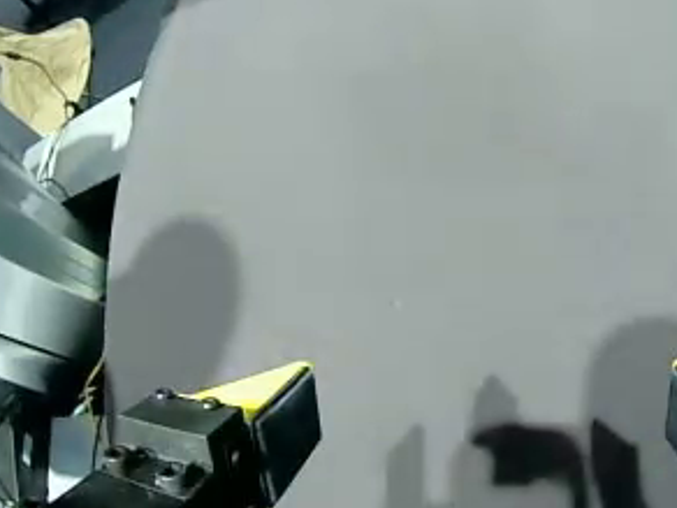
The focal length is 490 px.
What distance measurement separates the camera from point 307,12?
16.07 inches

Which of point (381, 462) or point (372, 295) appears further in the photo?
point (372, 295)

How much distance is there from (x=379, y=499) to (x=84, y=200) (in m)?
0.84

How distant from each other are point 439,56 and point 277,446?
1.004 feet

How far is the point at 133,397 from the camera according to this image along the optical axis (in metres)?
0.34

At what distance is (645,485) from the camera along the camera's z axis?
18.9 centimetres

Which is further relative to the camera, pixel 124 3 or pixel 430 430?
pixel 124 3

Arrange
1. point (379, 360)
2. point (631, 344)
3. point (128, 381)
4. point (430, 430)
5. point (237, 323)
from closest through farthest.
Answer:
point (631, 344), point (430, 430), point (379, 360), point (237, 323), point (128, 381)

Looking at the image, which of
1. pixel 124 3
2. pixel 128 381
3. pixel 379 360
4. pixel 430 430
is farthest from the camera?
pixel 124 3

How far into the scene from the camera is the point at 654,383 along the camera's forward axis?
20.3 centimetres

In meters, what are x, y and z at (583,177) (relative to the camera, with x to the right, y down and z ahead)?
(0.139, -0.043, 0.254)

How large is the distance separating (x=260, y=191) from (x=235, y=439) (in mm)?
283

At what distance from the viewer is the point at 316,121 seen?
0.35 meters

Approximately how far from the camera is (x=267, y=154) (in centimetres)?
36.2

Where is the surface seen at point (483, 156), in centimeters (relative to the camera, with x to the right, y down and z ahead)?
(8.8, -6.0, 28.6)

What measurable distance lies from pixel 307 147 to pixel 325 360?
5.94 inches

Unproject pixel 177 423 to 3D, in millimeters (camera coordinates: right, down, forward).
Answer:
(-29, 29, 79)

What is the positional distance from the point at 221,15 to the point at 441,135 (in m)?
0.31

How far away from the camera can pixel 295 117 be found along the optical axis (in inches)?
14.34

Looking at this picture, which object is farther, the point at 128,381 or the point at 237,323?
the point at 128,381

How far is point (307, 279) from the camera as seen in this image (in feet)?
1.02

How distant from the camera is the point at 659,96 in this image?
0.811 ft

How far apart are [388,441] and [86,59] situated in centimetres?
170.5
